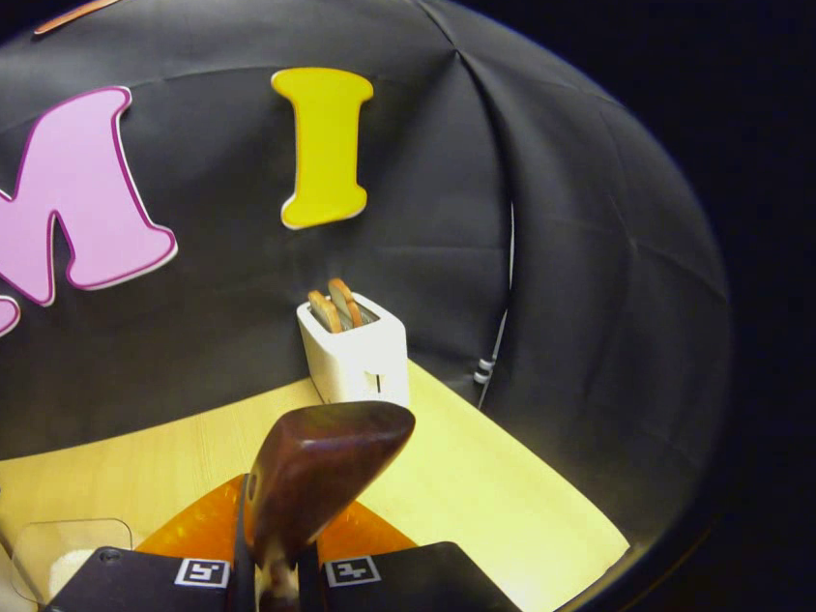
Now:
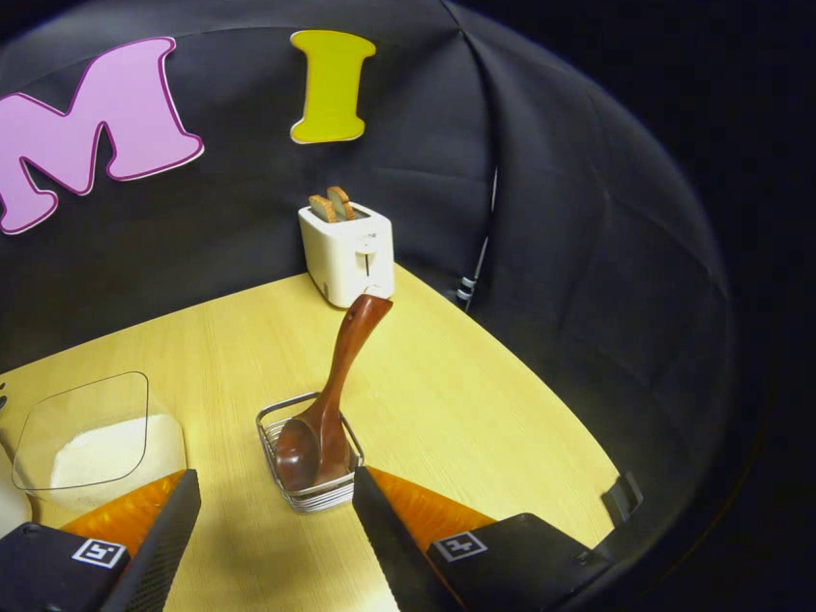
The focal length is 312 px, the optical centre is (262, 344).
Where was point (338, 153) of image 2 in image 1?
[338, 231]
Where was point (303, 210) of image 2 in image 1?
[301, 309]
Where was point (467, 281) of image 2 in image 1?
[484, 364]
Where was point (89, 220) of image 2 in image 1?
[59, 330]
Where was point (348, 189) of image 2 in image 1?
[351, 281]
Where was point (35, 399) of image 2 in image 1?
[29, 494]
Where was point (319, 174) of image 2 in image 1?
[317, 260]
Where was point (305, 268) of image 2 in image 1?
[307, 373]
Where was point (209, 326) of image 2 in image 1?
[201, 443]
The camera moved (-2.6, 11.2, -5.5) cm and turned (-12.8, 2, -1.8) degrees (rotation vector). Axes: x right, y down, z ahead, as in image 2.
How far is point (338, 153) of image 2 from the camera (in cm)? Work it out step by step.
In image 1: (338, 231)
Lens distortion: too large to triangulate
Depth by eye ≈ 47.5 cm
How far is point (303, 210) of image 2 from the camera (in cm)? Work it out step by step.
In image 1: (301, 309)
Lens distortion: too large to triangulate
Depth by eye ≈ 55.5 cm
